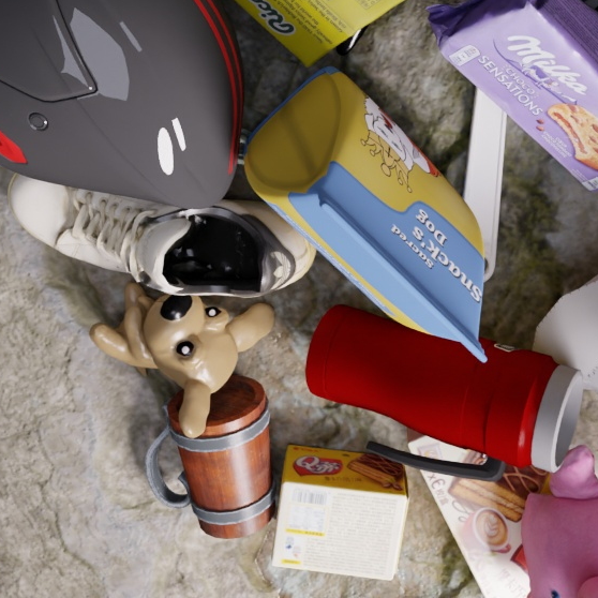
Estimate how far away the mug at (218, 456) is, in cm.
81.6
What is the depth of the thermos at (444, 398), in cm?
74.6
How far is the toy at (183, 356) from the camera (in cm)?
77.7
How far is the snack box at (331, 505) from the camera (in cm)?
83.5
